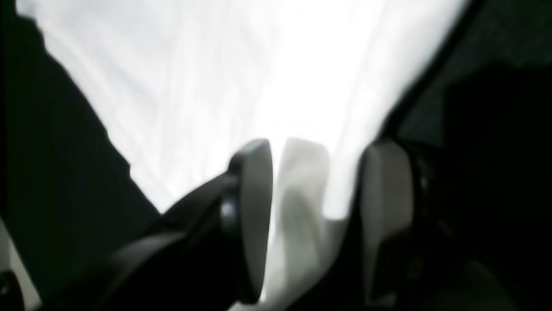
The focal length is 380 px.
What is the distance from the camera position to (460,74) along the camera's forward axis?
96 mm

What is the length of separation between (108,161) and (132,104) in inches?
2.33

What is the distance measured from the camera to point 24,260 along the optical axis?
1.567 feet

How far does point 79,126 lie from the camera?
28.2cm

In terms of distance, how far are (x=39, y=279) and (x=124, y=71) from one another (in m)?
0.34

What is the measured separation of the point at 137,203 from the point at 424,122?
0.18 metres

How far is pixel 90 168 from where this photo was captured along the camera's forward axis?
28.1 cm

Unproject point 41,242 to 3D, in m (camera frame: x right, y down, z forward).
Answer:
(-0.233, 0.089, 0.411)

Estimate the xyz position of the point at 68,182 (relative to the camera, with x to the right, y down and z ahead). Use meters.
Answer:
(-0.160, 0.022, 0.321)

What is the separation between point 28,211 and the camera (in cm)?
43.2

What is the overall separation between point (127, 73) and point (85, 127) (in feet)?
0.26

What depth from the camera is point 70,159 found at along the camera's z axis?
30.9 cm

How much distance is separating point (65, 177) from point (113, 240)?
86 millimetres

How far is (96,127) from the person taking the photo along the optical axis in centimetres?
26.0

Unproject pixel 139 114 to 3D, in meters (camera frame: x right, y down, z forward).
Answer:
(-0.068, -0.020, 0.209)

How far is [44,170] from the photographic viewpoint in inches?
14.42

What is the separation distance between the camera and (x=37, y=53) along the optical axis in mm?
326
